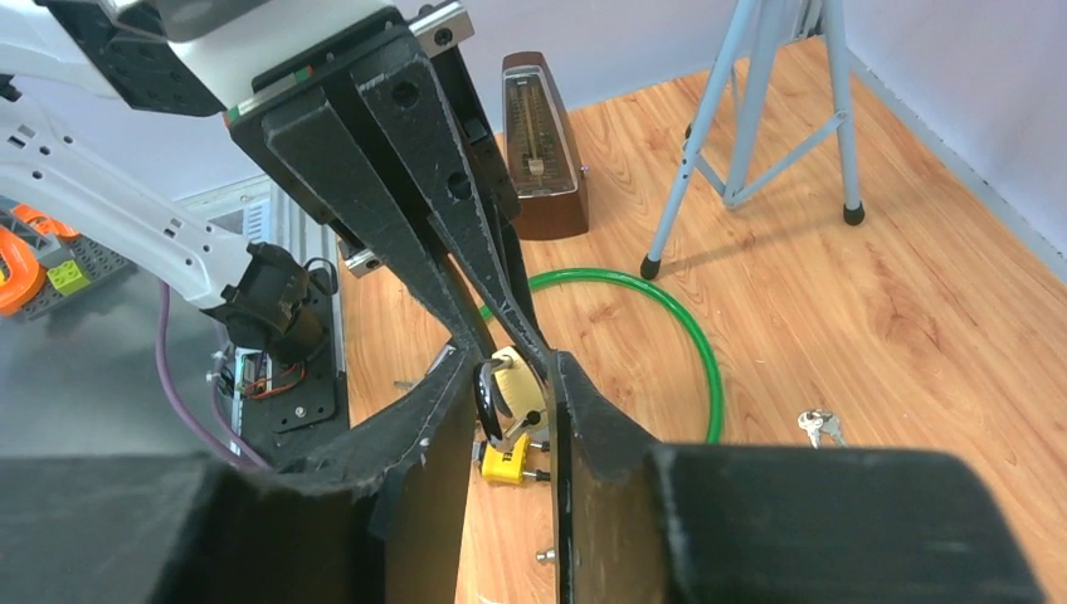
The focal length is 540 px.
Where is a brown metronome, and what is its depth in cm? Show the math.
Location: (539, 137)
Opposite edges: (531, 52), (554, 238)
Size in pixels = sqrt((554 - 531)**2 + (238 - 52)**2) = 187 px
Physical size ~ 20.6 cm
Depth = focal length * physical size / size in pixels = 540 * 20.6 / 187 = 59.5 cm
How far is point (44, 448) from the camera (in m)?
0.60
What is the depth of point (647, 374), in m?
0.53
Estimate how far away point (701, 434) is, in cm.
49.2
